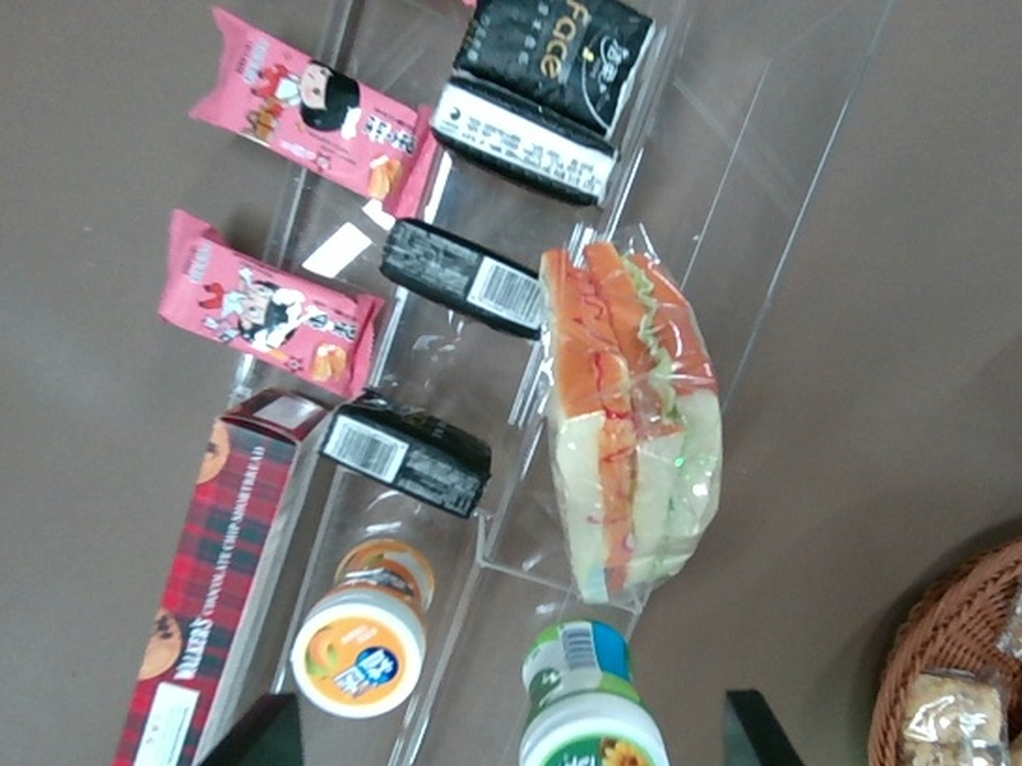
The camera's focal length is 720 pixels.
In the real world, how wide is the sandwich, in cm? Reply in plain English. About 4.9 cm across.
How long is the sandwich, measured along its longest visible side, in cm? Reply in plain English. 14.0 cm.
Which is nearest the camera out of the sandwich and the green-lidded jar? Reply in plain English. The sandwich is in front.
